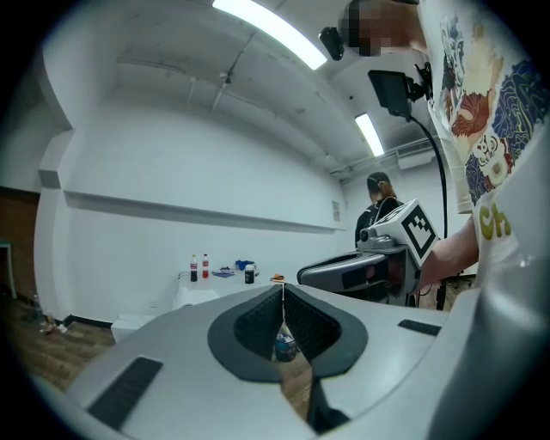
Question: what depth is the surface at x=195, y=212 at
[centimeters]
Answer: 148

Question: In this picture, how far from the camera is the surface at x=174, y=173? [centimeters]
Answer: 123

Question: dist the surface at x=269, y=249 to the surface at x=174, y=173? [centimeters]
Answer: 171

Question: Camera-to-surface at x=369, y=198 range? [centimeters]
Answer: 322

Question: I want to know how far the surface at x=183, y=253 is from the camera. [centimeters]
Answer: 132

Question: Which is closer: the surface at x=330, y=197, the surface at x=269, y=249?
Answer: surface at x=269, y=249

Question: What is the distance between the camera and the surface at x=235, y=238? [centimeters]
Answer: 176

